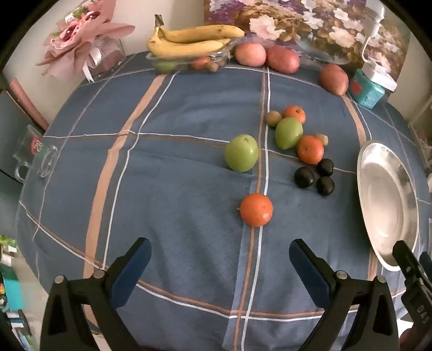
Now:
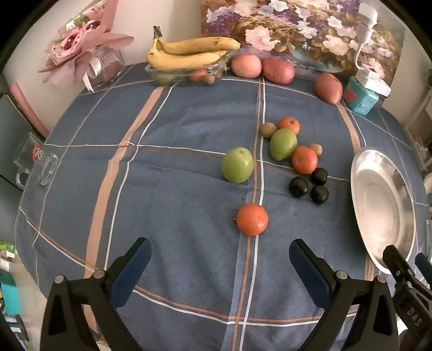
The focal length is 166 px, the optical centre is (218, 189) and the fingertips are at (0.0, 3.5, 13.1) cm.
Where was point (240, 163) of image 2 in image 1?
[245, 151]
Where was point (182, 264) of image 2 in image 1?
[183, 256]
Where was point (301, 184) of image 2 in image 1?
[306, 174]
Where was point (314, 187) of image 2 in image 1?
[320, 178]
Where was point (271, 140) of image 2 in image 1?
[276, 128]
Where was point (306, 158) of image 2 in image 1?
[312, 148]
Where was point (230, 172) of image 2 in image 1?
[234, 160]
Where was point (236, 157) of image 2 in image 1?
[240, 145]
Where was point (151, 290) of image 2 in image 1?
[152, 284]
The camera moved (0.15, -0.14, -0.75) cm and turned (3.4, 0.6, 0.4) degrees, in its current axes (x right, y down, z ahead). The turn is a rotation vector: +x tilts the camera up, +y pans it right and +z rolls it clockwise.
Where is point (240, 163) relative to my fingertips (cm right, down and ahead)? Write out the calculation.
Same point in image 1: (245, 151)
Lens distortion: small
With the camera's turn undone = (245, 151) rotated by (-3.4, -0.6, -0.4) degrees = (243, 161)
Shift in x = 243 − 240 = 3 px, too small to triangulate
Depth ≈ 18.1 cm
Right of the camera = (x − centre x) × depth ÷ focal length = (240 − 218) × 18.1 ÷ 166 = 2.4 cm
Down from the camera = (y − centre y) × depth ÷ focal length = (163 − 189) × 18.1 ÷ 166 = -2.8 cm
From the fingertips = (right, down, depth) − fingertips = (2.4, -2.8, 18.1) − (0.0, 3.5, 13.1) = (2.4, -6.3, 5.0) cm
Would closing now pinch that exact spot? no
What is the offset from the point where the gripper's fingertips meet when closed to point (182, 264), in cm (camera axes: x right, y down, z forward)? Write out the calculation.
Same point in image 1: (183, 256)
Lens distortion: small
With the camera's turn undone = (183, 256) rotated by (-3.4, -0.6, -0.4) degrees = (181, 268)
Shift in y = 268 − 264 = 4 px, too small to triangulate
Depth ≈ 17.5 cm
Right of the camera ≈ -4.1 cm
Down from the camera ≈ 8.7 cm
From the fingertips = (right, down, depth) − fingertips = (-4.1, 8.7, 17.5) − (0.0, 3.5, 13.1) = (-4.1, 5.2, 4.4) cm
Would closing now pinch that exact spot? no
